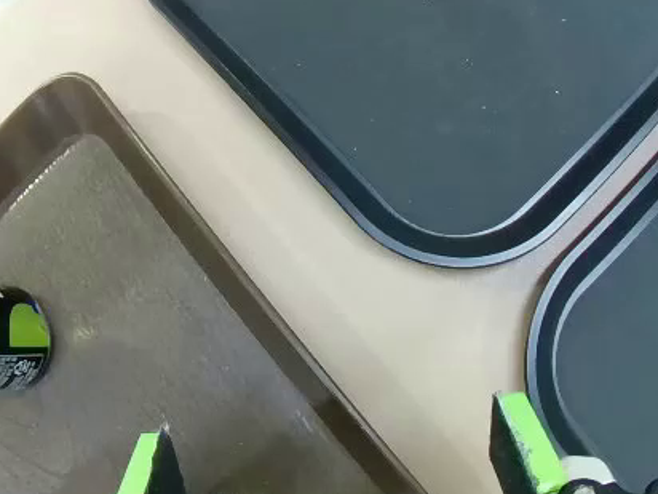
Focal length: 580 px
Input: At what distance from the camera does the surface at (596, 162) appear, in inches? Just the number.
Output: 9.5
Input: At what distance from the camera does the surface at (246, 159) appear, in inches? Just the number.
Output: 10.3
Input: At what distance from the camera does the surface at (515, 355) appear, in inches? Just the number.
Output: 9.3
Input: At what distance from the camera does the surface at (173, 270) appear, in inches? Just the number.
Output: 10.1
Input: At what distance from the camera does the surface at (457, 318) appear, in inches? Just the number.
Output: 9.5
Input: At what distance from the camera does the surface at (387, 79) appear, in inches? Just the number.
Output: 10.1
